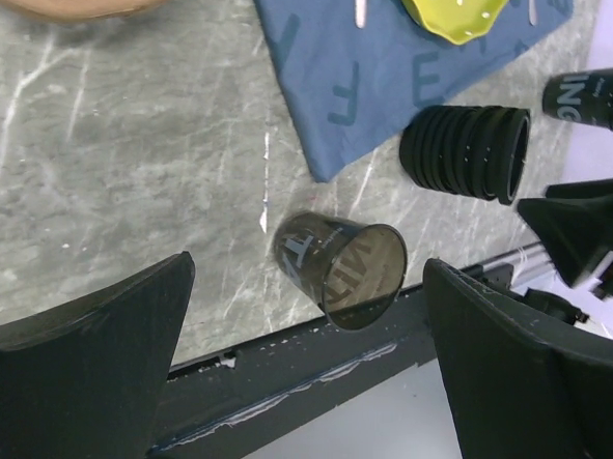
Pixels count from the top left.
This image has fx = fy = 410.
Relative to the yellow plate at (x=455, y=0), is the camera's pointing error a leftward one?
yes

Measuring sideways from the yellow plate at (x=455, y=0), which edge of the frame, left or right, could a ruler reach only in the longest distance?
left

